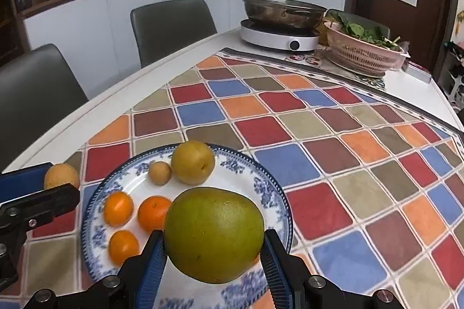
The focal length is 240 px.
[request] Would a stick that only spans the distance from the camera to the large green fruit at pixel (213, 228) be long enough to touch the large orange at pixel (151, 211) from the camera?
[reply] no
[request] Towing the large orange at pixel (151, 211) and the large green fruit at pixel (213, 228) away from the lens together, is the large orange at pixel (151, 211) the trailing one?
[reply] no
